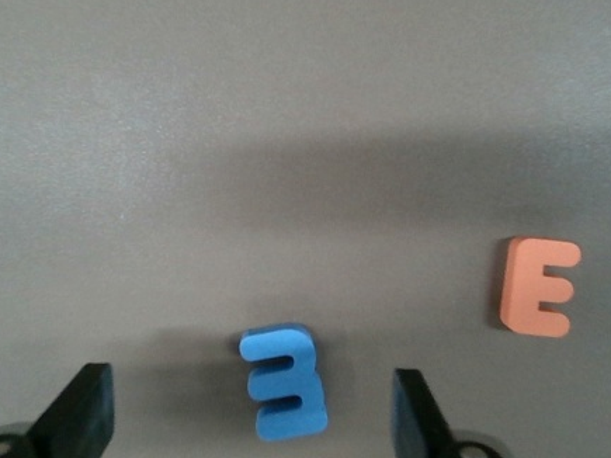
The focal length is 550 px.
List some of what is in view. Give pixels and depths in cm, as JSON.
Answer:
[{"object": "blue letter", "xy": [285, 382], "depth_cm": 18.4}]

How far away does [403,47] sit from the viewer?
0.581ft

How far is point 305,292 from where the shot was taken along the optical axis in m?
0.187

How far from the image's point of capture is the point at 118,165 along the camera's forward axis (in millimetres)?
179

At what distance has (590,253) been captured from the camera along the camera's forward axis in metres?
0.188

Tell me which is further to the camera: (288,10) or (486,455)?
(288,10)

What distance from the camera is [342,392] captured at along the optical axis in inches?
7.54

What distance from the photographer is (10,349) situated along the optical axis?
0.610 ft

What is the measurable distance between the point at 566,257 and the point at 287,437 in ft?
0.358

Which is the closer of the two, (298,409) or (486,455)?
(486,455)

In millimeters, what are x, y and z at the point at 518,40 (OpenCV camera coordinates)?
(70, -62, 178)

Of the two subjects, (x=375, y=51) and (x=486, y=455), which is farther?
(x=375, y=51)

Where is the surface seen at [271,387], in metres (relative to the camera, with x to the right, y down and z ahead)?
(-0.011, 0.052, 0.183)

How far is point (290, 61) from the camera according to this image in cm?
17.7

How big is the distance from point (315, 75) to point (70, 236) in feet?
0.323

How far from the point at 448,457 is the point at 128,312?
0.117m

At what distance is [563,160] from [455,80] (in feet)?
0.149

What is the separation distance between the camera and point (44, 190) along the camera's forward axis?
0.179 m
